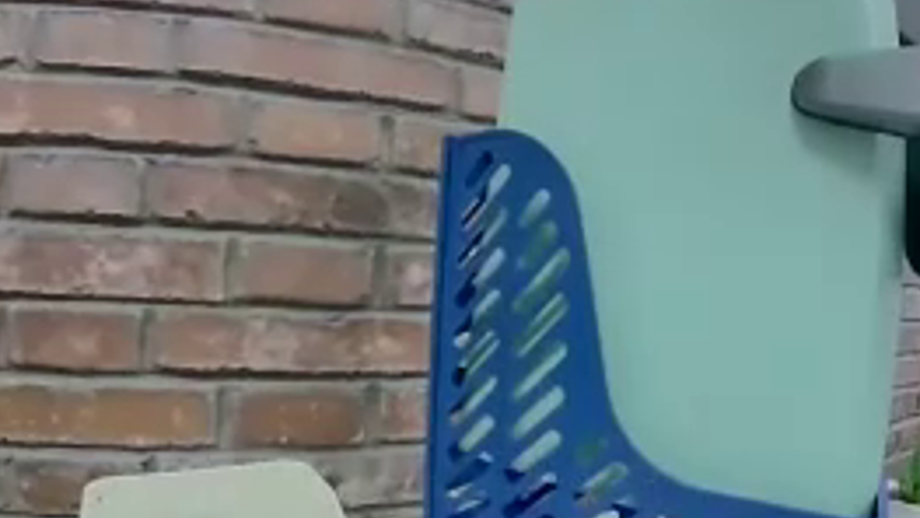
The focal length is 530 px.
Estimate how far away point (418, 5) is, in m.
0.434
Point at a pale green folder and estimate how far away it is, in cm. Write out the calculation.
Position in the image: (739, 225)
Edge pixels: (580, 220), (902, 204)
Apparent size = √((902 − 580)² + (220 − 204)²) = 322 px
True size ≈ 15.3 cm
Depth = focal length × true size / apparent size = 530 × 15.3 / 322 = 25.2 cm
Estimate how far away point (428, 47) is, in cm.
44.0
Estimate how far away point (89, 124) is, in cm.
32.3
